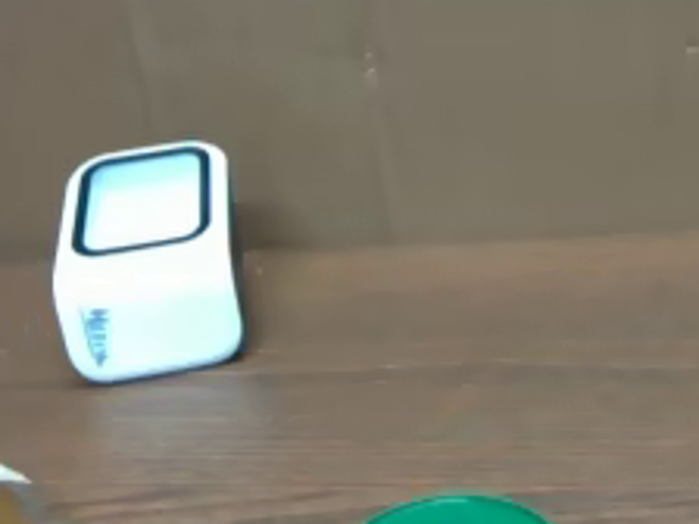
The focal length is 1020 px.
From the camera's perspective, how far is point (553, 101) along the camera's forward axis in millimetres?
588

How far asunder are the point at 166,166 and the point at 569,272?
9.28 inches

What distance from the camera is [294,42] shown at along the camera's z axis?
62.3 cm

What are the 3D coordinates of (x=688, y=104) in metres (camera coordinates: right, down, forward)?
(0.197, -0.092, 0.564)

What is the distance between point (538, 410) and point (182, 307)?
0.191 meters

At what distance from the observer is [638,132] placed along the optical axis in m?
0.581

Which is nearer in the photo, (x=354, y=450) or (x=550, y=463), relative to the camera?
(x=550, y=463)

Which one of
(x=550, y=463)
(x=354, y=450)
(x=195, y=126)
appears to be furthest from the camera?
(x=195, y=126)

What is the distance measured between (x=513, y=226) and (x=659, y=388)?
201 millimetres

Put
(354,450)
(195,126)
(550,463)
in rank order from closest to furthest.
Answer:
(550,463), (354,450), (195,126)

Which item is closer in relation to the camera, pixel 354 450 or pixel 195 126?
pixel 354 450

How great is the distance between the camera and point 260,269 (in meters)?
0.656

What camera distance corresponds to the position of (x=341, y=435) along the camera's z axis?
1.528 ft

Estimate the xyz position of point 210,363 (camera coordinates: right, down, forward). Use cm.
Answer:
(-7.0, 5.3, 54.9)

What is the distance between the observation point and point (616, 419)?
437 mm

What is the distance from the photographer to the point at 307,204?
0.668 m

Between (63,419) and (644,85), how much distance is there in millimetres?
360

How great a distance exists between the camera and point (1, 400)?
0.557 m

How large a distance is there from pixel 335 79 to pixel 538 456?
0.963ft

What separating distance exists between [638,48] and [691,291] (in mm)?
143

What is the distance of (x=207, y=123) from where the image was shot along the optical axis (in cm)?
66.4

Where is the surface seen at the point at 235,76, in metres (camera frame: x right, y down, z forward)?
(-0.067, -0.115, 0.644)
